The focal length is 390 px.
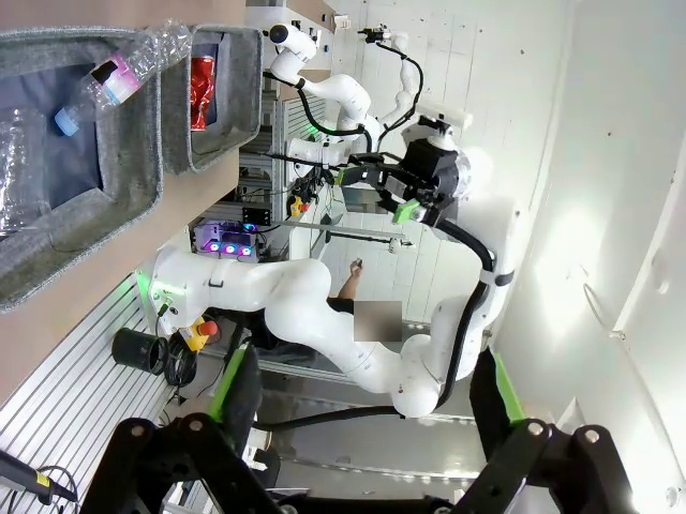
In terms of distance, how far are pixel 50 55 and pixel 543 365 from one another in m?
3.248

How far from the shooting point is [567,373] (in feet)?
7.713

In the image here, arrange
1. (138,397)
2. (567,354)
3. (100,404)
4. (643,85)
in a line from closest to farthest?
(100,404) → (138,397) → (643,85) → (567,354)

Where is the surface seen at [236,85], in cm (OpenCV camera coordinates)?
(-22.1, -35.5, 70.3)

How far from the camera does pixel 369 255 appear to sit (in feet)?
12.123

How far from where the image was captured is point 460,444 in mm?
2867

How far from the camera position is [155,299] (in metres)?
0.804

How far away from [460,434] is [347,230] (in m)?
1.933

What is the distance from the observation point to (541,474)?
0.089 metres

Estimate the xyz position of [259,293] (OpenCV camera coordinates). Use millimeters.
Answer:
(-183, 66, 806)

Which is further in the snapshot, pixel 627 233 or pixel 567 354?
pixel 567 354

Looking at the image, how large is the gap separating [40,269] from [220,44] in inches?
21.37

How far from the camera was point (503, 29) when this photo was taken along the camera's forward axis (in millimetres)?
2580

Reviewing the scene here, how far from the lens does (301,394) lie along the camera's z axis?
3.323 metres

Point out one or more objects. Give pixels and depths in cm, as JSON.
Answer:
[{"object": "bottle", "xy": [118, 71], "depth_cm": 30.9}]

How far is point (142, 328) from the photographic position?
2.607ft

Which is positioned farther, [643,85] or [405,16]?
[405,16]

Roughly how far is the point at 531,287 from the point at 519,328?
16.51 inches
